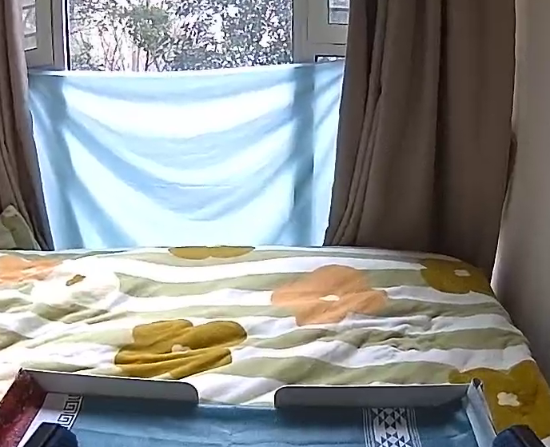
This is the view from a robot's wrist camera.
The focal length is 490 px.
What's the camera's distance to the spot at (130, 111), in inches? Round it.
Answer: Roughly 67 in.
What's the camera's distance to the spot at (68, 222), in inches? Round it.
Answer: Roughly 73 in.
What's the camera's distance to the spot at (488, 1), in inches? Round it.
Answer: Roughly 52 in.
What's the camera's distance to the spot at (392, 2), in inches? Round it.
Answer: Roughly 53 in.
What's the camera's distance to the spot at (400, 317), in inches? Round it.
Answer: Roughly 46 in.
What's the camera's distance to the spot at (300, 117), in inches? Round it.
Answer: Roughly 67 in.
